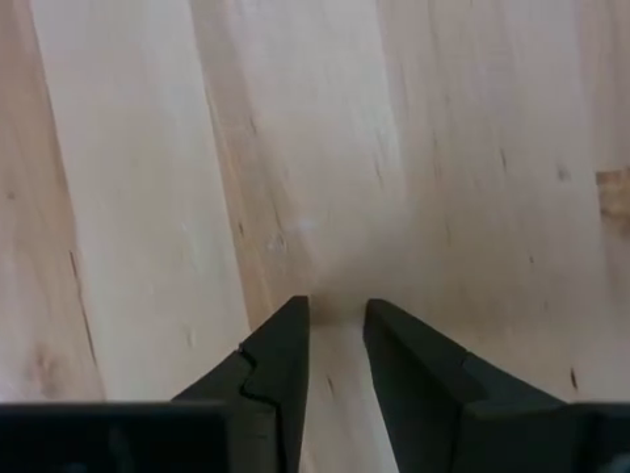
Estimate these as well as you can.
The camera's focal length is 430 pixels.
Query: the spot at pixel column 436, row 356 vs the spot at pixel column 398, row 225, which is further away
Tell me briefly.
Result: The spot at pixel column 398, row 225 is deeper.
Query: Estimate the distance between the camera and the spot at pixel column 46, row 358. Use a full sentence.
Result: The camera is 11.2 cm from the spot at pixel column 46, row 358.
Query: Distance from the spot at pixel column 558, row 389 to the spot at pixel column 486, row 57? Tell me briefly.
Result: About 7.7 cm apart.
